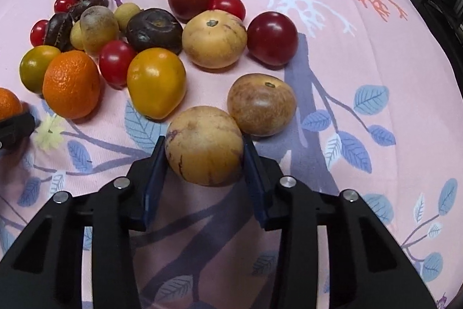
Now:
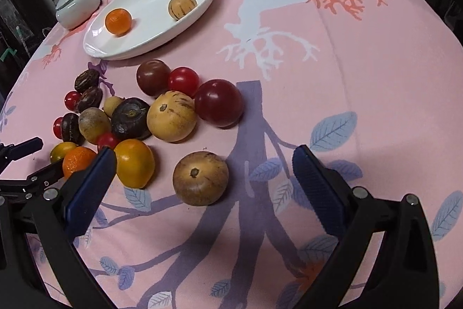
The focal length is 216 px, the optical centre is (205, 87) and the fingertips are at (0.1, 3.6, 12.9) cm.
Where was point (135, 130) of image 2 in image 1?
[162, 42]
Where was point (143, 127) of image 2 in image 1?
[173, 42]
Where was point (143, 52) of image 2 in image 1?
out of view
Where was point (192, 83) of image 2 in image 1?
[239, 12]
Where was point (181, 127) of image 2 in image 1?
[234, 49]
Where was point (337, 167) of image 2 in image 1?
[376, 131]
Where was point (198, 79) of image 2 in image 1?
[244, 12]
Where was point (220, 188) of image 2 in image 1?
[286, 120]
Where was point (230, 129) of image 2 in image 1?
[276, 71]
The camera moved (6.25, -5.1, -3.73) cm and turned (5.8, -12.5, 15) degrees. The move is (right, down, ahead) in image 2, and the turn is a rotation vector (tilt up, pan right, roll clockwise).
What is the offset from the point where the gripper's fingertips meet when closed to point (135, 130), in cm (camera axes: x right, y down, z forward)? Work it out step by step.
Same point in image 1: (162, 42)
Lens distortion: small
Corrected for the turn = (162, 42) rotated by (-5.8, 12.5, -15) degrees = (202, 71)
Parallax in x = 202 - 135 = 67 px
Pixels from centre = 202 - 205 = -3 px
Depth = (focal length * move right - pixels from centre * move ahead) / parallax = (216 * 6.25 - (-3) * (-3.73)) / 67 = (1350 - 11.19) / 67 = 1338.81 / 67 = 20.0 cm
Right of the camera: about -6.8 cm
Down from the camera: about 4.2 cm
From the fingertips = (right, down, depth) - fingertips = (-6.8, 4.2, 20.0) - (0.1, 3.6, 12.9) = (-6.9, 0.6, 7.1) cm
Between the fingers? no
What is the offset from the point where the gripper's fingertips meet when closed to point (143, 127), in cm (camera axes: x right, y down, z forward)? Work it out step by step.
Same point in image 1: (173, 42)
Lens distortion: small
Corrected for the turn = (173, 42) rotated by (-5.8, 12.5, -15) degrees = (213, 68)
Parallax in x = 213 - 143 = 70 px
Pixels from centre = 213 - 205 = 8 px
Depth = (focal length * move right - pixels from centre * move ahead) / parallax = (216 * 6.25 - 8 * (-3.73)) / 70 = (1350 - (-29.84)) / 70 = 1379.84 / 70 = 19.7 cm
Right of the camera: about -5.9 cm
Down from the camera: about 3.8 cm
From the fingertips = (right, down, depth) - fingertips = (-5.9, 3.8, 19.7) - (0.1, 3.6, 12.9) = (-6.0, 0.2, 6.8) cm
Between the fingers? no
